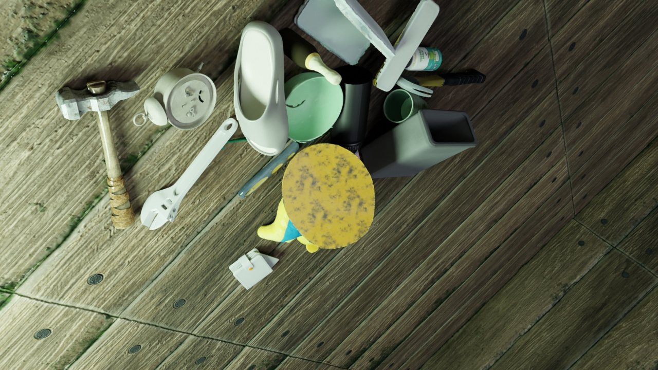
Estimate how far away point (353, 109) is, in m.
1.029
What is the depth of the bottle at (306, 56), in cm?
85.5
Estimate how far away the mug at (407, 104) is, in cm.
118.1
